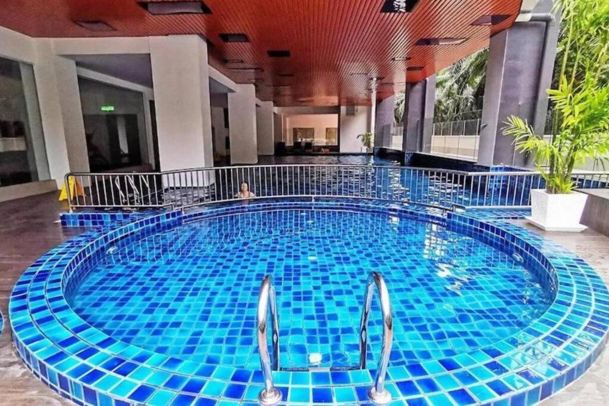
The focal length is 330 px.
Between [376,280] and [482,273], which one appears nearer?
[376,280]

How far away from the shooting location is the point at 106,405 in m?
1.55

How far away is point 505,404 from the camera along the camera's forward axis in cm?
152

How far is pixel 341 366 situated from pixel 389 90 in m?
16.2

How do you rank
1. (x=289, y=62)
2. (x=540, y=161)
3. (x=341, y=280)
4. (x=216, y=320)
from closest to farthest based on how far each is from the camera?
(x=216, y=320) → (x=341, y=280) → (x=540, y=161) → (x=289, y=62)

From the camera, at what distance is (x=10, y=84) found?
6516 mm

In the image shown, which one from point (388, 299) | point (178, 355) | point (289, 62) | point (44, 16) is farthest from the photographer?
point (289, 62)

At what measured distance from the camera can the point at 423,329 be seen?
2.41 meters

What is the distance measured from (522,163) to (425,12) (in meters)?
4.00

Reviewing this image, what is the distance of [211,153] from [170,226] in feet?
10.6

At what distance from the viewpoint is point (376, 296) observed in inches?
119

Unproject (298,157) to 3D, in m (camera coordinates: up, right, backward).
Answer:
(2.61, -0.32, -18.98)

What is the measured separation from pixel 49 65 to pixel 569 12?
9131 millimetres

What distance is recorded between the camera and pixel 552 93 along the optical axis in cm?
370

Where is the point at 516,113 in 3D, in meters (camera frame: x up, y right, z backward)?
(1.97, 4.68, -7.36)

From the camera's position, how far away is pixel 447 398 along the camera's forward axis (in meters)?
1.51

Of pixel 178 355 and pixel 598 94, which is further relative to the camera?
pixel 598 94

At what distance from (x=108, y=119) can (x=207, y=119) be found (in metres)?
4.60

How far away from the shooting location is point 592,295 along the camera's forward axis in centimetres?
243

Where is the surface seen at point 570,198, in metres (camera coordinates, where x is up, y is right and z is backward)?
(0.06, 3.08, -3.86)

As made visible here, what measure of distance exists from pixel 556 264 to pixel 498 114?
5565 mm

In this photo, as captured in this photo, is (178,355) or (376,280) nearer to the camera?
(376,280)

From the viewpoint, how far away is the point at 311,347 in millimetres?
2232
